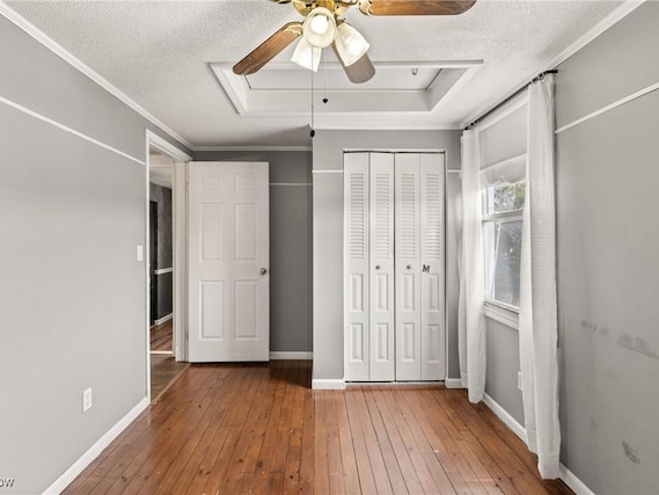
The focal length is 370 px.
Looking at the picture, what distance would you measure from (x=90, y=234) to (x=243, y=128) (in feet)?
5.85

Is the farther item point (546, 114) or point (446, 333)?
point (446, 333)

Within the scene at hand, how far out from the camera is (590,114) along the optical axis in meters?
1.93

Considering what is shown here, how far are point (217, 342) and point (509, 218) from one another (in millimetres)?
3133

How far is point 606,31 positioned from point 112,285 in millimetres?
3208

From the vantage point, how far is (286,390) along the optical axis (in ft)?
11.1

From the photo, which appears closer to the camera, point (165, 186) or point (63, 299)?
point (63, 299)

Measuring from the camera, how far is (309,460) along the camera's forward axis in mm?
2282

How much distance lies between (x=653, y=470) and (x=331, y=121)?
9.92 feet

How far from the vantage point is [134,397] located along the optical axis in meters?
2.83

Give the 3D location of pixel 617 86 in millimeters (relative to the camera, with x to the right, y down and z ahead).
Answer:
(1343, -751, 1771)

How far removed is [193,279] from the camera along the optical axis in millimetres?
4051

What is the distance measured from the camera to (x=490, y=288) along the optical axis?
10.2ft

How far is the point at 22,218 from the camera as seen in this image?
1.75 m

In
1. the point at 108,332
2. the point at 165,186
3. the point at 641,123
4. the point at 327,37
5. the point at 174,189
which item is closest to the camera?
the point at 327,37

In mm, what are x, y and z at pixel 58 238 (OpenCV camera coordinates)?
(-1482, -50, 1992)

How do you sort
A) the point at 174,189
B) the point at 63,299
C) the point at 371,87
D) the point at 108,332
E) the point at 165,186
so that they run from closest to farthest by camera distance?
1. the point at 63,299
2. the point at 108,332
3. the point at 371,87
4. the point at 174,189
5. the point at 165,186

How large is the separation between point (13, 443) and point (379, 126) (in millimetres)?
3281

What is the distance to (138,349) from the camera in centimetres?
290

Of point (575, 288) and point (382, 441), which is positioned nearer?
point (575, 288)

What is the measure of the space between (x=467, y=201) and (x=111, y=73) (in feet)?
9.12

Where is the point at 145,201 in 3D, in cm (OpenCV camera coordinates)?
(-151, -38, 300)

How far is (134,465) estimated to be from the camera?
222cm
